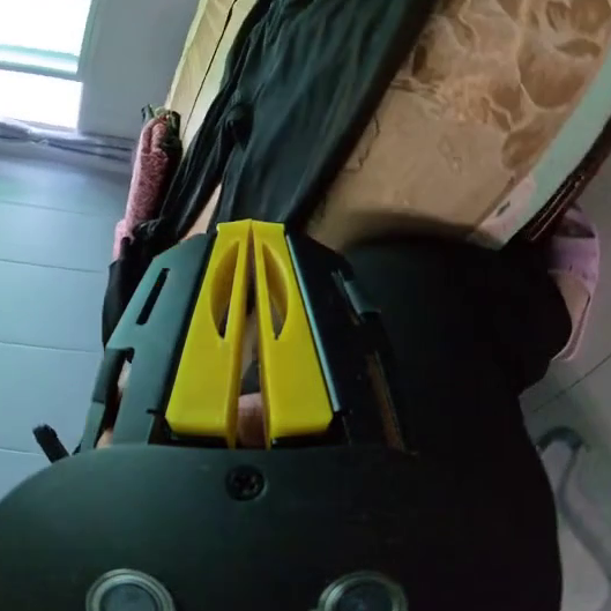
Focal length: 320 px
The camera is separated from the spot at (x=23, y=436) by 105.1 cm.
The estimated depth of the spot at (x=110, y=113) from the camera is 182.9 cm.
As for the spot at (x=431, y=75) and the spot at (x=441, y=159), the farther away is the spot at (x=441, y=159).
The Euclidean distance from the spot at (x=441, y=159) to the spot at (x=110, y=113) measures 258.2 cm.
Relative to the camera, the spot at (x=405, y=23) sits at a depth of 16.5 cm.
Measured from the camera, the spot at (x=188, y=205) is 66.0 cm away.
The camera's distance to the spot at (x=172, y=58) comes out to 164.4 cm.
